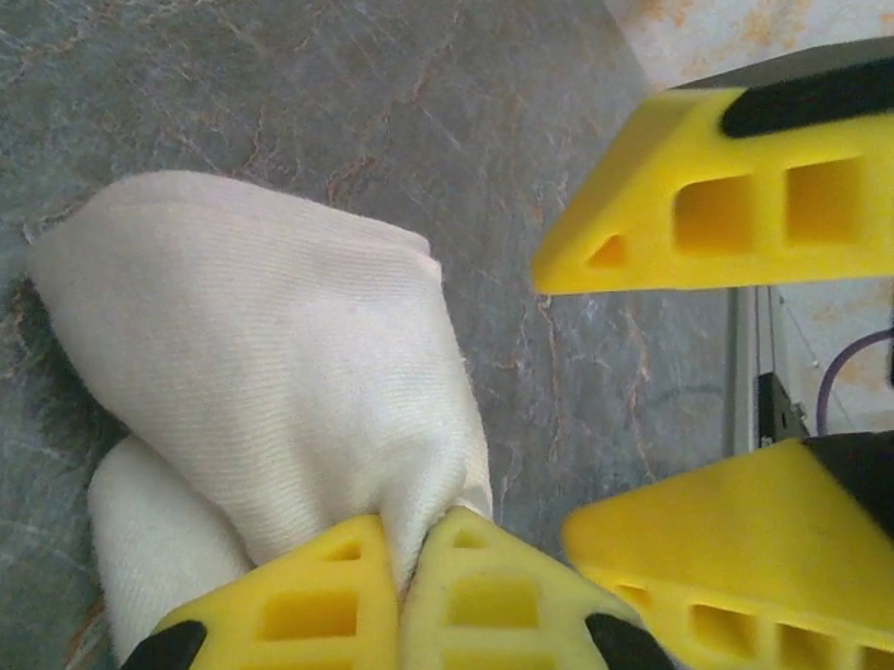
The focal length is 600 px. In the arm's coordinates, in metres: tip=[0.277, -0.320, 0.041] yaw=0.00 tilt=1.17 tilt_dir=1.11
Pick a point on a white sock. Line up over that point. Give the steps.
White sock: at (262, 358)
Going straight down, the gripper lands at: (292, 568)
Gap right in the picture ≈ -0.030 m
Gap up in the picture ≈ 0.023 m
Picture right, in the arm's axes = (cos(yaw), sin(yaw)) = (cos(0.00), sin(0.00)) = (1.000, 0.000)
Picture up, in the arm's axes = (-sin(yaw), cos(yaw)) = (0.000, 1.000)
Move = gap right × picture right + gap up × picture up = -0.030 × (1.000, 0.000) + 0.023 × (0.000, 1.000) = (-0.030, 0.023) m
New position = tip + move = (0.277, -0.320) + (-0.030, 0.023) = (0.247, -0.297) m
Distance to move = √((-0.030)² + 0.023²) = 0.038 m
Lined up before moving (within 0.02 m)? 0.038 ≥ 0.02, so no
